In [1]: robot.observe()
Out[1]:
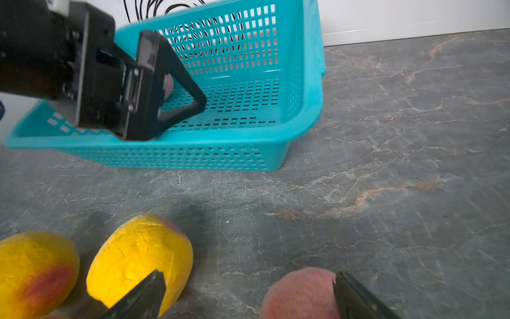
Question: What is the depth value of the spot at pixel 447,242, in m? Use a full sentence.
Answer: The spot at pixel 447,242 appears at a camera distance of 0.150 meters.

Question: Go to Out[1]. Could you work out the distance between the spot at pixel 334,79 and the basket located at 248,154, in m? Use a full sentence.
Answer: A straight line from the spot at pixel 334,79 to the basket located at 248,154 would be 0.213 meters long.

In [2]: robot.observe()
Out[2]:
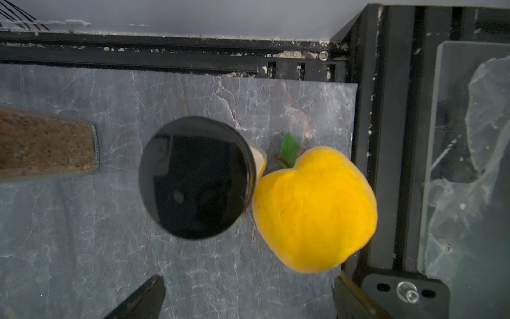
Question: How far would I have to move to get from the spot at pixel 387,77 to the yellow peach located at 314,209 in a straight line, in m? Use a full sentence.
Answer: The distance separating the spot at pixel 387,77 and the yellow peach located at 314,209 is roughly 0.140 meters.

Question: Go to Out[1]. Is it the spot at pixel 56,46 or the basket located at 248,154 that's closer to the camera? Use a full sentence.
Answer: Of the spot at pixel 56,46 and the basket located at 248,154, the one in front from the camera's view is the spot at pixel 56,46.

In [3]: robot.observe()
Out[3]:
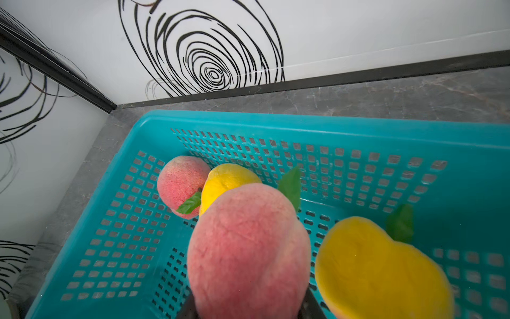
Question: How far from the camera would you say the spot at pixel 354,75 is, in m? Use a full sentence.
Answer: The spot at pixel 354,75 is at a depth of 0.272 meters.

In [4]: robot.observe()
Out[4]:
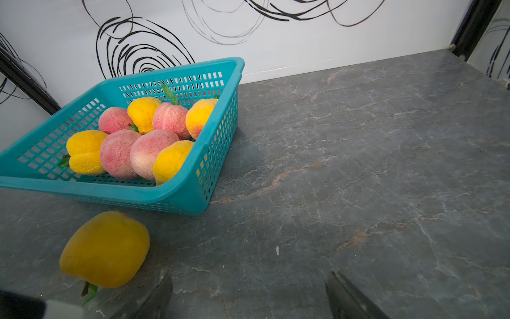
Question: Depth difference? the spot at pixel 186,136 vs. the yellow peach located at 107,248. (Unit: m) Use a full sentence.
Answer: Behind the yellow peach located at 107,248, at a greater camera distance, sits the spot at pixel 186,136, by 0.148 meters.

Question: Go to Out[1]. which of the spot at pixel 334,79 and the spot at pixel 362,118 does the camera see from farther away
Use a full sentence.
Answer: Comparing the spot at pixel 334,79 with the spot at pixel 362,118, the object at greater depth is the spot at pixel 334,79.

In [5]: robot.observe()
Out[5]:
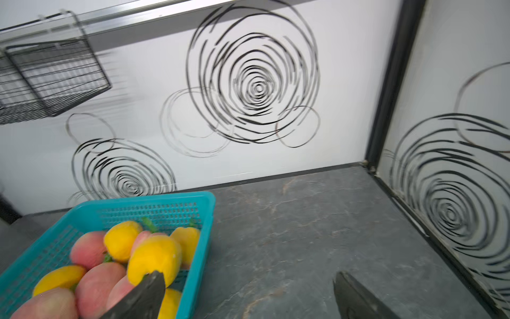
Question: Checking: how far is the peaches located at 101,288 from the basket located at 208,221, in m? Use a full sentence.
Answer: A straight line from the peaches located at 101,288 to the basket located at 208,221 would be 0.205 meters long.

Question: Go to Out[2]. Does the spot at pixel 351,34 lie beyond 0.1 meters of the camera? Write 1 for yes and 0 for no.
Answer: 1

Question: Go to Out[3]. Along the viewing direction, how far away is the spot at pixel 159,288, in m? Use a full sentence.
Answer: The spot at pixel 159,288 has a depth from the camera of 0.242 meters.

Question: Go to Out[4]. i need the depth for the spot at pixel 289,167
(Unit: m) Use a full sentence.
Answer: The estimated depth of the spot at pixel 289,167 from the camera is 0.267 meters.

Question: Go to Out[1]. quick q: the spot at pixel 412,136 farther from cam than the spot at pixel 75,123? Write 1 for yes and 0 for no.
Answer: 1

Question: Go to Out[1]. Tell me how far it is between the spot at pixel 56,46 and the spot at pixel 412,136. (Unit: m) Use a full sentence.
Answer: The distance of the spot at pixel 56,46 from the spot at pixel 412,136 is about 0.325 meters.

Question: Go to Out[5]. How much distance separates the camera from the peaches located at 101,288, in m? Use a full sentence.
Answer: The camera sees the peaches located at 101,288 at a depth of 0.302 meters.

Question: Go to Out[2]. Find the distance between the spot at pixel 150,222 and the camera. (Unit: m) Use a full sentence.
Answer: The scene depth at the spot at pixel 150,222 is 0.178 meters.

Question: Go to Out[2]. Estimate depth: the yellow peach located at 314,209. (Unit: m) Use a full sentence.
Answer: The distance between the lens and the yellow peach located at 314,209 is 0.097 meters.

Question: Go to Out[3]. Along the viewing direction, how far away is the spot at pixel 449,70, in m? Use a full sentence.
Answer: The spot at pixel 449,70 appears at a camera distance of 0.218 meters.

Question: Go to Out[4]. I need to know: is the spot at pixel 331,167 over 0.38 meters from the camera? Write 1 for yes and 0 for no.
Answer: 0

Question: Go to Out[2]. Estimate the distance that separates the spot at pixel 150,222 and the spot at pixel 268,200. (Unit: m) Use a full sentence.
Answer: distance from the spot at pixel 150,222 to the spot at pixel 268,200 is roughly 0.136 meters

